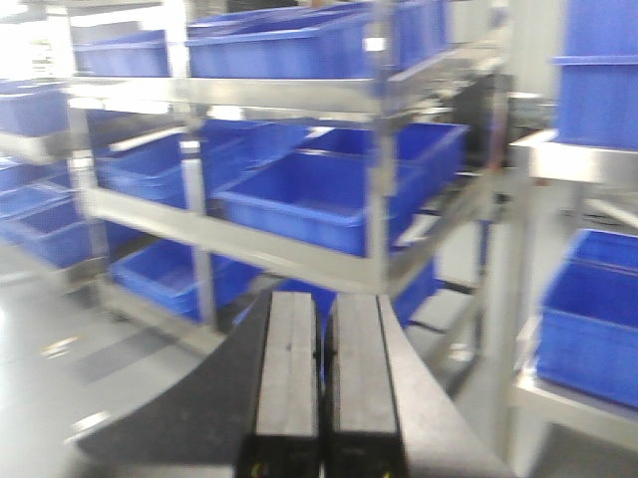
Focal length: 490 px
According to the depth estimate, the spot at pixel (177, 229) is 154 centimetres from the camera.
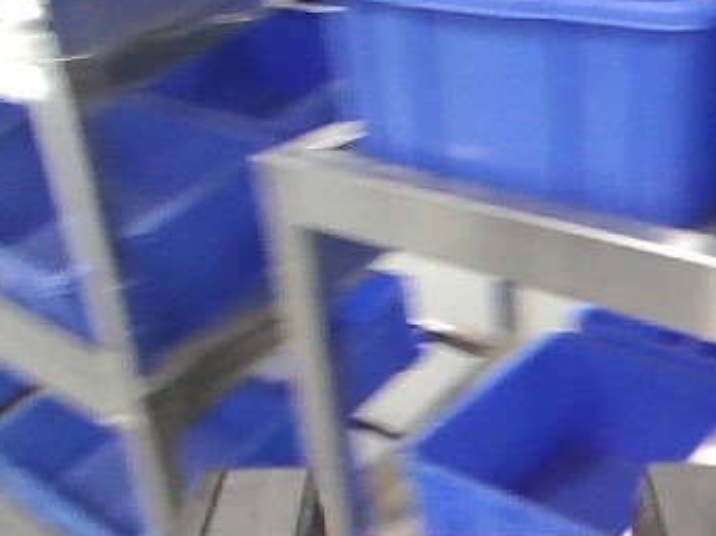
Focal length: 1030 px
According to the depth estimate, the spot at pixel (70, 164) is 110 centimetres from the camera.
